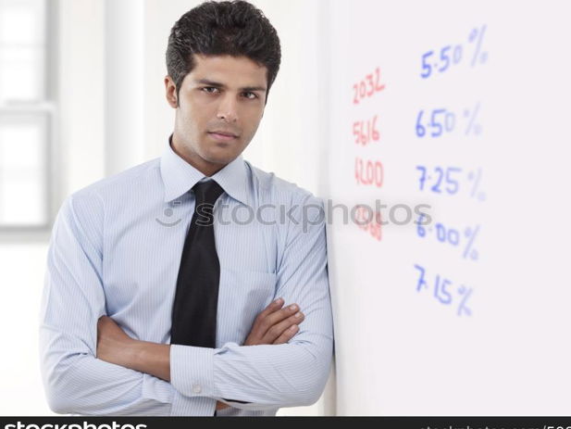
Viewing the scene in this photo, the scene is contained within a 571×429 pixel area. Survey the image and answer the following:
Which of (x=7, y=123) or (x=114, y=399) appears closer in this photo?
(x=114, y=399)

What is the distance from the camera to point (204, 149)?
137 cm

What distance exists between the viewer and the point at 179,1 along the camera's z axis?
260cm

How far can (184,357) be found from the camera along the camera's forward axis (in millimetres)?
1266

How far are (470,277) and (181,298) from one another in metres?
0.71

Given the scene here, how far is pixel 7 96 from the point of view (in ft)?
10.9

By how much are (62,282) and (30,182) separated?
2197 millimetres

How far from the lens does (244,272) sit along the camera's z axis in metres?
1.37

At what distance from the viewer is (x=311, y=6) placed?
63.4 inches

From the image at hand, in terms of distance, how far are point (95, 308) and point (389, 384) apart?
0.59 metres

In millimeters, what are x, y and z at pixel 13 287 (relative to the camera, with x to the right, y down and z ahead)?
(-1235, 332, 3145)

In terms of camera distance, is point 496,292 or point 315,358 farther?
point 315,358

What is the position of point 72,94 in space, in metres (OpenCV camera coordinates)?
(-0.93, -0.52, 3.03)

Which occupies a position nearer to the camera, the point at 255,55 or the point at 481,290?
the point at 481,290

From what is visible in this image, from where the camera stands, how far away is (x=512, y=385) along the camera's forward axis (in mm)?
693

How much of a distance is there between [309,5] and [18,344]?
88.1 inches

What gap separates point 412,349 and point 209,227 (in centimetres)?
56

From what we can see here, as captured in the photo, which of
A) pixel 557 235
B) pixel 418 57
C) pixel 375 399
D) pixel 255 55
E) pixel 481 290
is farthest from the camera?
pixel 255 55

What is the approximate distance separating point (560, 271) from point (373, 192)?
0.56 meters

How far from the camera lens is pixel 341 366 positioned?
1351 mm

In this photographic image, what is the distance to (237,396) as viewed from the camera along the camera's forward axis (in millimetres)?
1271

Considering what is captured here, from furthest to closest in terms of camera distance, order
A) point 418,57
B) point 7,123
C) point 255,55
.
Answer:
point 7,123 → point 255,55 → point 418,57

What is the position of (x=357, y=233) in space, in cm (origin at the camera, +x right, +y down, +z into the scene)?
(13, 3, 123)
